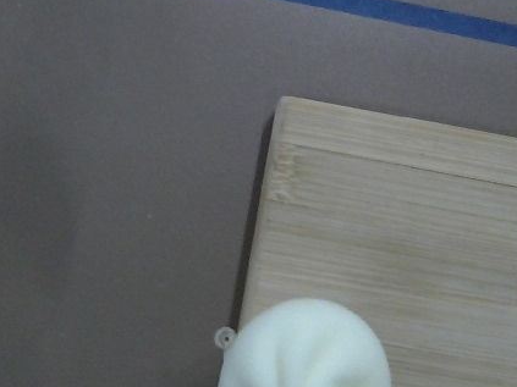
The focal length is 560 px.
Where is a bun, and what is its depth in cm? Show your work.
Location: (304, 369)
Edge pixels: (221, 366), (389, 366)
Size in pixels = 389 − 221 = 168 px
Physical size ≈ 5.1 cm
Depth = focal length × physical size / size in pixels = 560 × 5.1 / 168 = 17.0 cm
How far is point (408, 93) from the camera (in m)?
0.242
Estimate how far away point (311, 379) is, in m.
0.154
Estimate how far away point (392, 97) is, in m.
0.241
